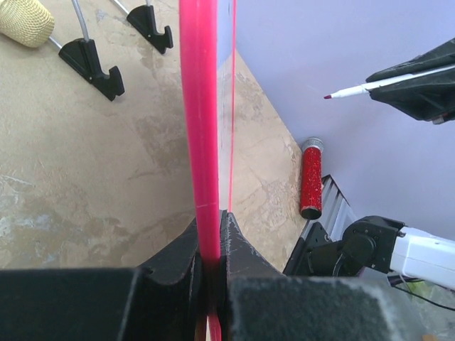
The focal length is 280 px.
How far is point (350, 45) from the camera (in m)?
0.568
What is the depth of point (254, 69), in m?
0.669
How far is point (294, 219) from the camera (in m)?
0.512
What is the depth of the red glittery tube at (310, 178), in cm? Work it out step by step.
True size ~ 4.2 cm
Opposite edges: (301, 178), (322, 179)
Apparent size = sqrt((322 - 301)**2 + (179 - 178)**2) = 21 px
Distance from the camera = focal length * true size / apparent size = 280 * 4.2 / 21 = 56.0 cm
